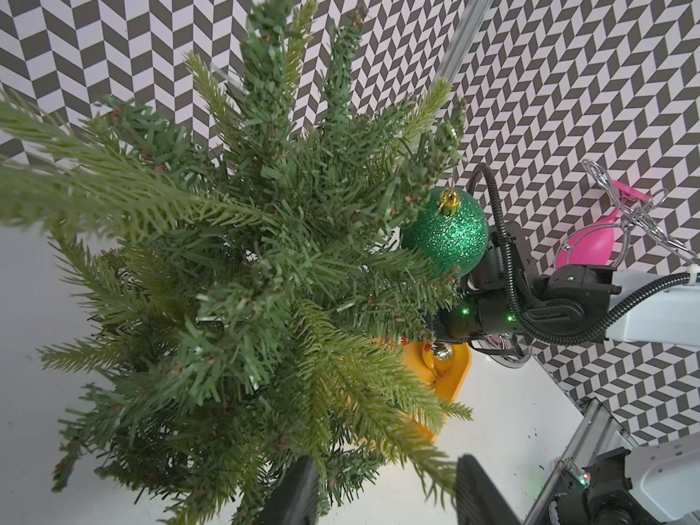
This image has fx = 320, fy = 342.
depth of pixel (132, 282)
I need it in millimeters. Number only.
199
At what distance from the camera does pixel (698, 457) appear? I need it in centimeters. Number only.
28.3
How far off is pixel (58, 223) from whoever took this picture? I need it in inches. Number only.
3.4
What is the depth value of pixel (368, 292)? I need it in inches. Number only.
7.6
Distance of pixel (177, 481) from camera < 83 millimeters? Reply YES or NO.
NO
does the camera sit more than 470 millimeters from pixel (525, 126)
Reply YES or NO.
YES
